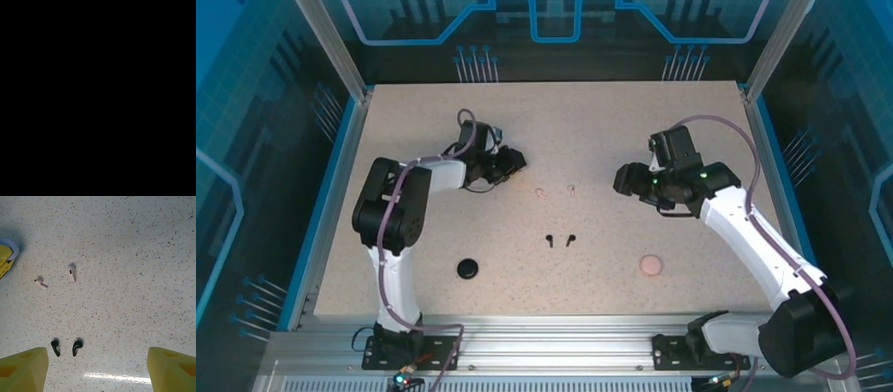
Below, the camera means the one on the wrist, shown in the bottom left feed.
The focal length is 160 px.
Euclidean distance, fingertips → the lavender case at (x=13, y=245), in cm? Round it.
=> 33
